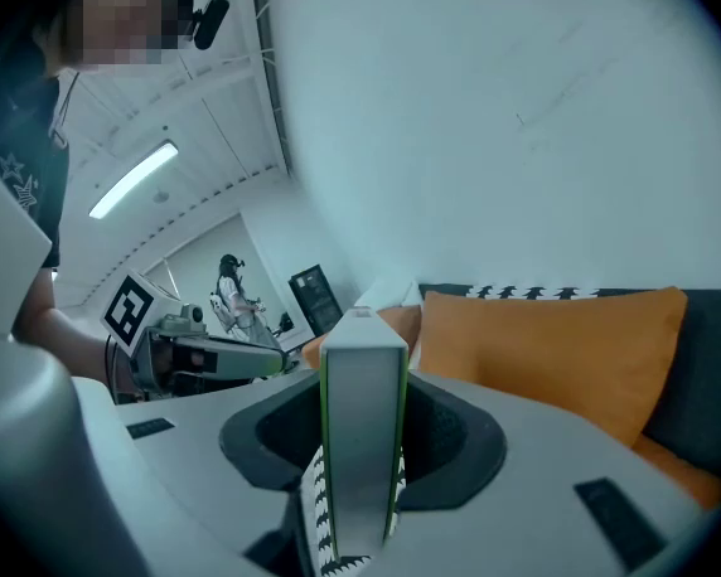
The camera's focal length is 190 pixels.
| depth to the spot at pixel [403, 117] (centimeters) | 41 |
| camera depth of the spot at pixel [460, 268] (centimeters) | 52 |
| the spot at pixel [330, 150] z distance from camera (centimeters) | 101 |
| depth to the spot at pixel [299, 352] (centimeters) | 288 |
